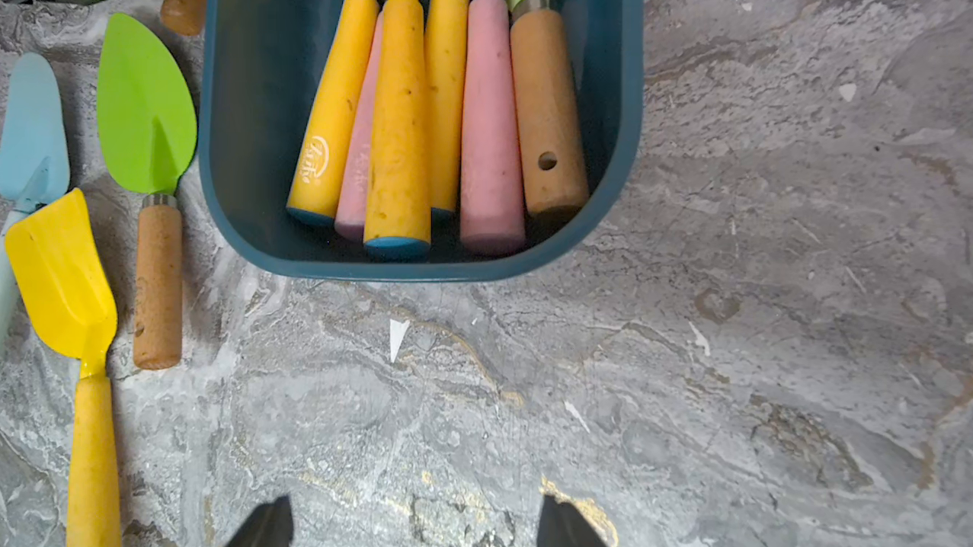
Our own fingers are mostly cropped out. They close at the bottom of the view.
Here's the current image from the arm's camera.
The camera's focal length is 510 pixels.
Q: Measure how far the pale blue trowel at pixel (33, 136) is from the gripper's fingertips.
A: 36.2 centimetres.
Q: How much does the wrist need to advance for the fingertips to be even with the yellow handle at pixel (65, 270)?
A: 19.5 centimetres.
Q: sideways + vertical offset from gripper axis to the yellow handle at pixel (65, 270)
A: Left by 20.8 centimetres, down by 6.2 centimetres.
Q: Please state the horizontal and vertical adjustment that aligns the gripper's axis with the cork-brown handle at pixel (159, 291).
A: Left by 13.3 centimetres, down by 5.0 centimetres.
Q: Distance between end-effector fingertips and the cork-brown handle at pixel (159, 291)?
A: 21.2 centimetres.
